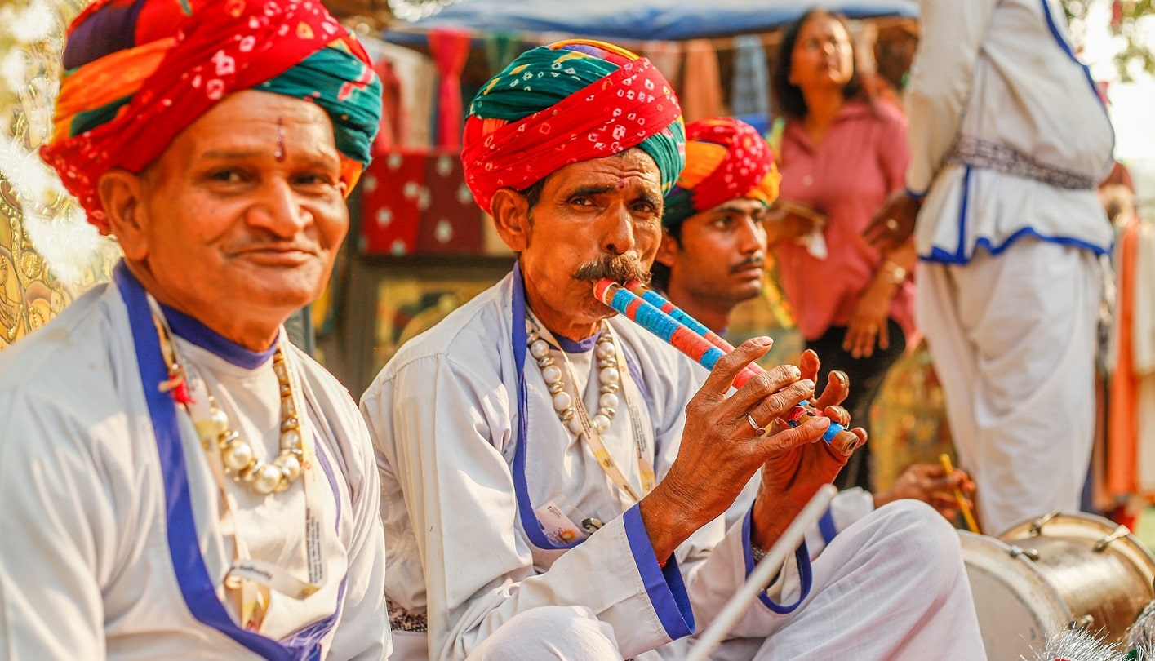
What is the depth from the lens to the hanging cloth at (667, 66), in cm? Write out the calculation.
Edge pixels: (678, 42), (678, 92)
Physical size parallel to the image plane ≈ 34.6 cm
Apparent size = 92 − 42 = 50 px
Focal length ≈ 1190 px
Depth = focal length × physical size / apparent size = 1190 × 34.6 / 50 = 823.5 cm
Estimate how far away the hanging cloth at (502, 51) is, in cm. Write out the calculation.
Edge pixels: (493, 33), (493, 75)
Physical size parallel to the image plane ≈ 28.8 cm
Apparent size = 75 − 33 = 42 px
Depth = focal length × physical size / apparent size = 1190 × 28.8 / 42 = 816.0 cm
